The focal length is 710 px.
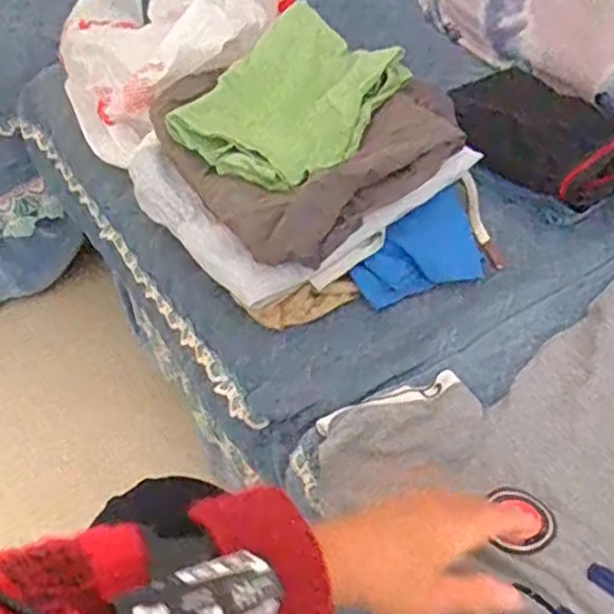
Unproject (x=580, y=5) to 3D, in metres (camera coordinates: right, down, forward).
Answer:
(0.329, -0.362, 0.850)

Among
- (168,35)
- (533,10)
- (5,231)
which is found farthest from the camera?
(5,231)

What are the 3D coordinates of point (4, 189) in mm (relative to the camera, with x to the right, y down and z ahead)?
(-452, -176, 1055)

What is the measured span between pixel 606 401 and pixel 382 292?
21.0 centimetres

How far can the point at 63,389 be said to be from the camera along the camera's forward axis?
1.26 m

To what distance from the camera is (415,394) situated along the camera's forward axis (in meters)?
0.57

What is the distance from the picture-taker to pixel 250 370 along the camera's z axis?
625 mm

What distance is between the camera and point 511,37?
953 mm

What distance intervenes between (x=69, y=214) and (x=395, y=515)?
34.51 inches

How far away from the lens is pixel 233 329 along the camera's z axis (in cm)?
65.1

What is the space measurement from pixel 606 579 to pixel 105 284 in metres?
0.94

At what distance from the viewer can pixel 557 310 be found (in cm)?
65.7

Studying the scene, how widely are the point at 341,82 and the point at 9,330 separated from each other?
0.75 m

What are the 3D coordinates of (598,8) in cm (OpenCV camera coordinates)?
(34.3, -35.1, 83.1)

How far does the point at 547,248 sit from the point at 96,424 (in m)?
0.88

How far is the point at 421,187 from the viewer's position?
0.64 meters

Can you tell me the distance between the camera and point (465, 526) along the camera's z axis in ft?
1.35

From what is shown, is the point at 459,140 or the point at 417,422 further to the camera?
the point at 459,140

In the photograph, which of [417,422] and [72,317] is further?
[72,317]

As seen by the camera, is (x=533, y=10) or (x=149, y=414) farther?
(x=149, y=414)

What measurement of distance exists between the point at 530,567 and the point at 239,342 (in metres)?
0.30

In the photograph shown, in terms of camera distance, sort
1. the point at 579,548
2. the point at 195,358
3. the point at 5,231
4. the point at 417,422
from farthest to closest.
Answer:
the point at 5,231, the point at 195,358, the point at 417,422, the point at 579,548

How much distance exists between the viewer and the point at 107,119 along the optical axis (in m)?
0.82
